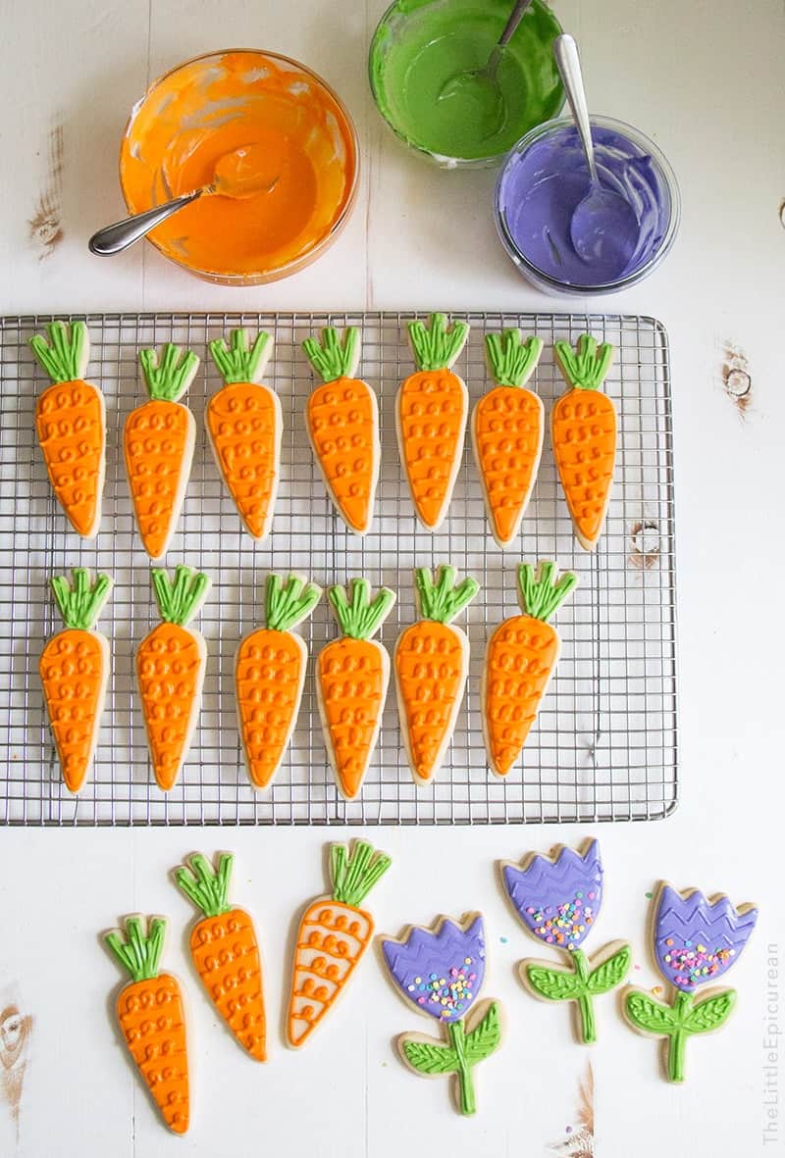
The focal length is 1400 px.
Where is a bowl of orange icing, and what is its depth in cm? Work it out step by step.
Position in the image: (256, 158)
Endpoints: (152, 85), (331, 241)
Size in pixels = √((331 − 152)² + (241 − 85)²) = 237 px
Real size ≈ 12.0 cm
Depth = focal length × real size ÷ size in pixels = 1400 × 12.0 ÷ 237 = 70.9 cm
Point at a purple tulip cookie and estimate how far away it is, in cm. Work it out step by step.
Position in the image: (565, 928)
Endpoints: (547, 858), (593, 1041)
Size in pixels = √((593 − 547)² + (1041 − 858)²) = 189 px
Real size ≈ 9.6 cm
Depth = focal length × real size ÷ size in pixels = 1400 × 9.6 ÷ 189 = 71.1 cm
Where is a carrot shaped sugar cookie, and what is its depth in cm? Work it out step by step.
Position in the image: (76, 672)
Endpoints: (71, 790), (80, 568)
Size in pixels = √((80 − 71)² + (790 − 568)²) = 222 px
Real size ≈ 11.2 cm
Depth = focal length × real size ÷ size in pixels = 1400 × 11.2 ÷ 222 = 70.6 cm
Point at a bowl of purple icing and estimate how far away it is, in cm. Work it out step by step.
Position in the image: (560, 193)
Endpoints: (497, 228), (674, 182)
Size in pixels = √((674 − 497)² + (228 − 182)²) = 183 px
Real size ≈ 9.1 cm
Depth = focal length × real size ÷ size in pixels = 1400 × 9.1 ÷ 183 = 69.6 cm
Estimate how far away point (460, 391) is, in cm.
70.5
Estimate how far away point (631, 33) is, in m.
0.733
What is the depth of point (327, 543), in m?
0.713
